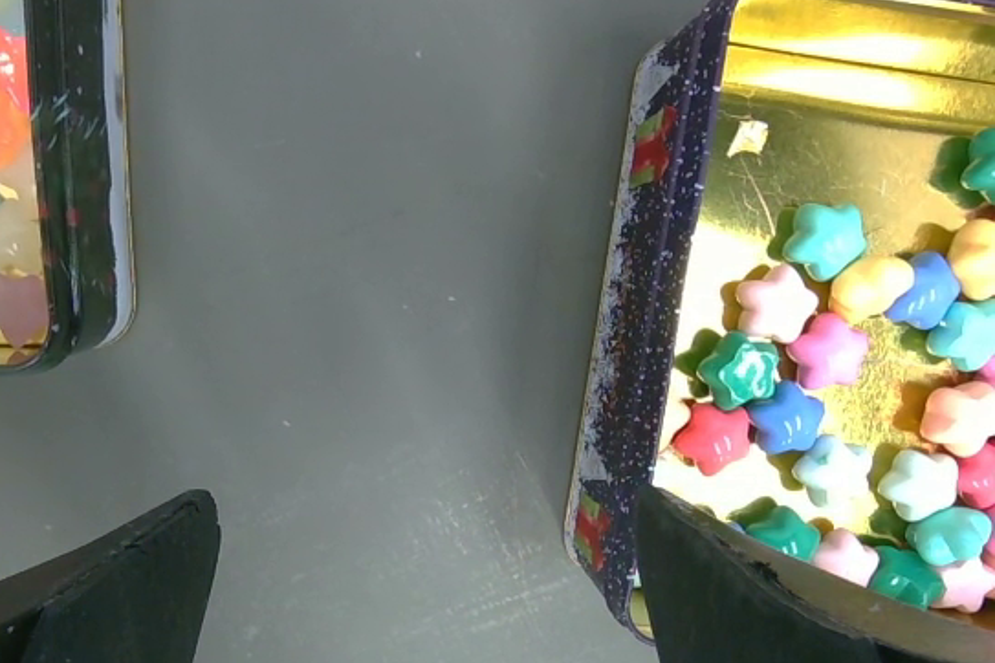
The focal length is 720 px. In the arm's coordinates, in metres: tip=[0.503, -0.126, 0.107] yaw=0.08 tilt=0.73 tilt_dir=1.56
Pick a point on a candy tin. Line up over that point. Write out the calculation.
Candy tin: pixel (625, 396)
Where the gripper would land: (405, 436)
Gap right in the image: about 0.060 m
Gap up in the image: about 0.016 m
Image right, in the arm's axes = (cos(yaw), sin(yaw)) = (cos(0.08), sin(0.08)) = (0.997, 0.080)
Image up, in the arm's axes = (-sin(yaw), cos(yaw)) = (-0.080, 0.997)
Move = gap right * image right + gap up * image up = 0.060 * (0.997, 0.080) + 0.016 * (-0.080, 0.997) = (0.059, 0.021) m
Target = tip + move = (0.503, -0.126) + (0.059, 0.021) = (0.562, -0.105) m
Distance to move = sqrt(0.059^2 + 0.021^2) = 0.063 m
Lined up before the move (within 0.02 m)? 0.063 >= 0.02, so no
